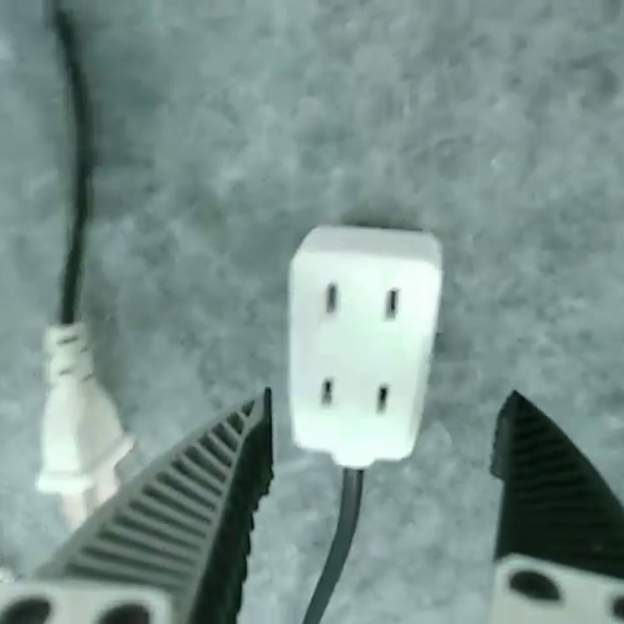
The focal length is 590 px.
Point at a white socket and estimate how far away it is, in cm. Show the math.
Position in the image: (365, 337)
Edge pixels: (352, 467), (369, 229)
Size in the image = sqrt((369 - 352)^2 + (467 - 229)^2) = 239 px
Physical size: about 5.5 cm
Distance from the camera = focal length * physical size / size in the image = 590 * 5.5 / 239 = 13.6 cm
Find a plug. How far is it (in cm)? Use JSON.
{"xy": [78, 416], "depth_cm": 15.0}
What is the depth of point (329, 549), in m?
0.171
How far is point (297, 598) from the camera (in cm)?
18.0
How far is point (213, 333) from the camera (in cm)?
15.2
